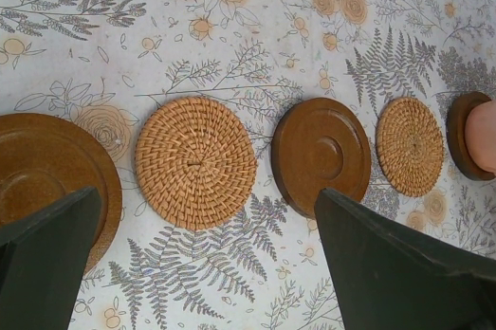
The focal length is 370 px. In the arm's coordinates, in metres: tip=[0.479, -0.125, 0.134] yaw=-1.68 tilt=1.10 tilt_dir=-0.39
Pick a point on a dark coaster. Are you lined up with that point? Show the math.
Dark coaster: at (14, 187)
Where the gripper would land if lowered vertically: (127, 199)
Error right in the image: about -0.070 m
Error up in the image: about 0.006 m
Image right, in the arm's axes = (cos(yaw), sin(yaw)) = (cos(-1.68), sin(-1.68)) = (-0.109, -0.994)
Image up, in the arm's axes = (-sin(yaw), cos(yaw)) = (0.994, -0.109)
Move = error right * image right + error up * image up = -0.070 * (-0.109, -0.994) + 0.006 * (0.994, -0.109) = (0.014, 0.069) m
Goal = tip + move = (0.479, -0.125) + (0.014, 0.069) = (0.493, -0.056) m
Length of the move = sqrt(0.014^2 + 0.069^2) = 0.070 m
Lined up (within 0.02 m)? 0.070 >= 0.02, so no
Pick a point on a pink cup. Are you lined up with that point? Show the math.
Pink cup: at (493, 135)
Where the gripper would land if lowered vertically: (127, 199)
Error right in the image: about 0.384 m
Error up in the image: about 0.071 m
Image right, in the arm's axes = (cos(yaw), sin(yaw)) = (cos(-1.68), sin(-1.68)) = (-0.109, -0.994)
Image up, in the arm's axes = (-sin(yaw), cos(yaw)) = (0.994, -0.109)
Move = error right * image right + error up * image up = 0.384 * (-0.109, -0.994) + 0.071 * (0.994, -0.109) = (0.029, -0.389) m
Goal = tip + move = (0.479, -0.125) + (0.029, -0.389) = (0.508, -0.514) m
Length of the move = sqrt(0.029^2 + (-0.389)^2) = 0.390 m
Lined up (within 0.02 m)? 0.390 >= 0.02, so no
